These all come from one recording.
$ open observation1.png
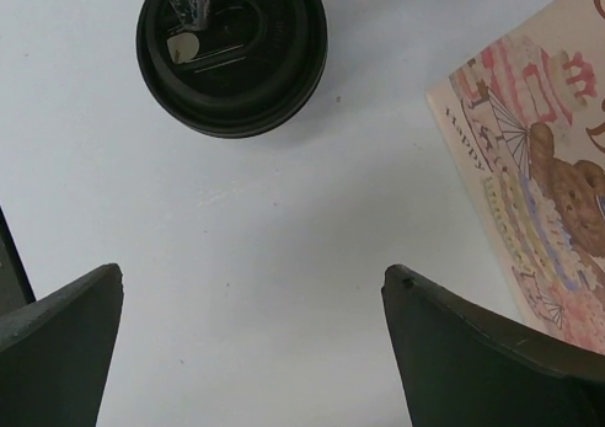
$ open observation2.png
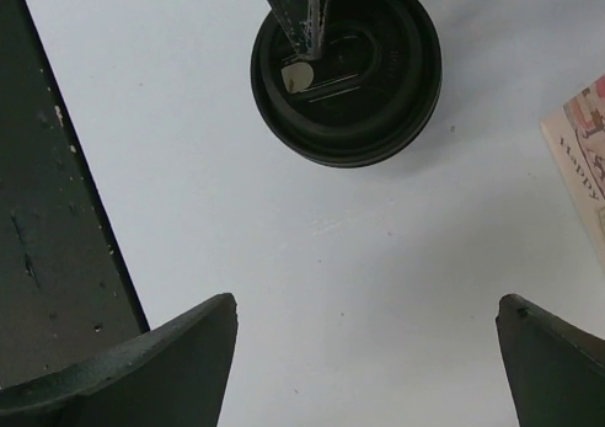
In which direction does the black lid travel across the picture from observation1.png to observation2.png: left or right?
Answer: Right.
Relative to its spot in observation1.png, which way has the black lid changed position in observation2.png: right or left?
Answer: Right.
